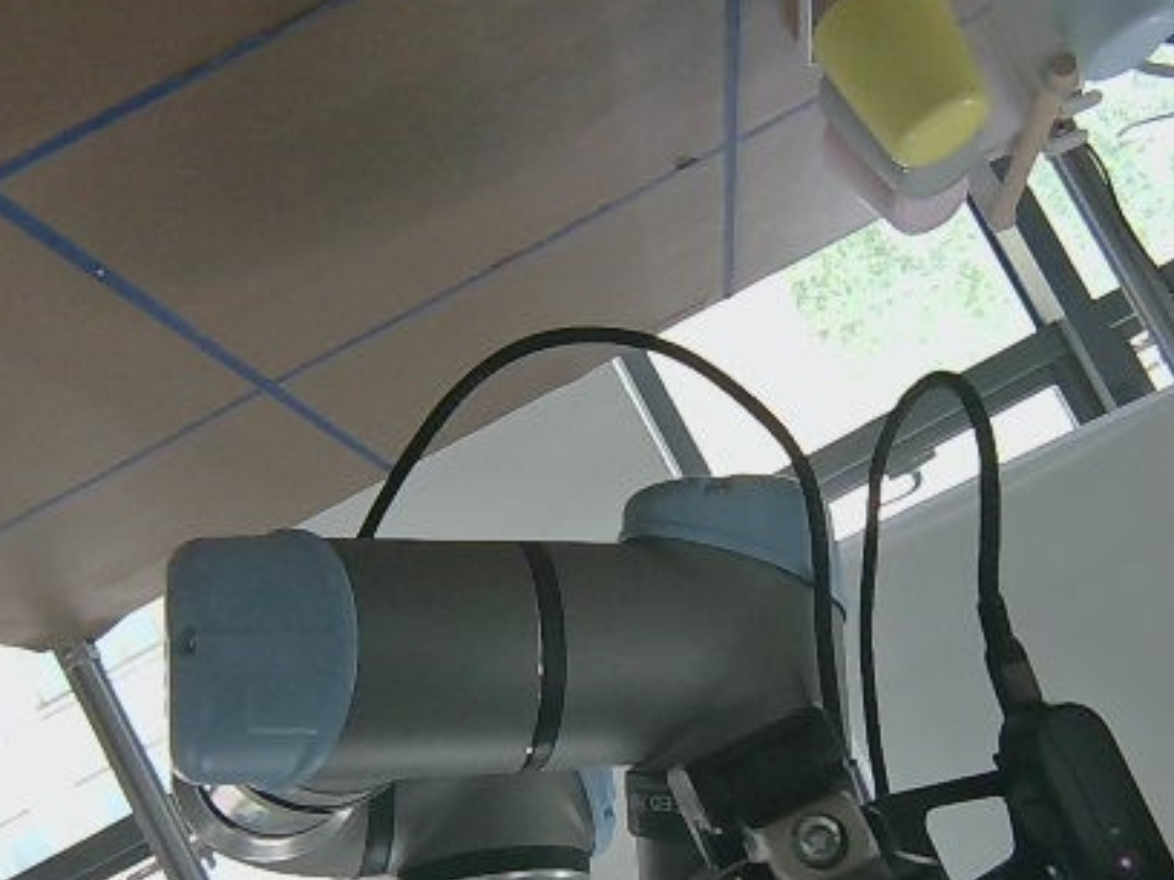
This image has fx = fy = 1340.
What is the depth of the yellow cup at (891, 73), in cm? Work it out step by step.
Real size ~ 6.7 cm
Opposite edges: (845, 97), (964, 37)
Size in the image = sqrt((964 - 845)**2 + (97 - 37)**2) = 133 px
Distance from the camera = focal length * real size / size in the image = 1340 * 6.7 / 133 = 67.5 cm
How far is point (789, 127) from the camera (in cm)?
104.6
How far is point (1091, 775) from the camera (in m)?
0.353
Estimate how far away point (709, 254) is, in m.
1.239
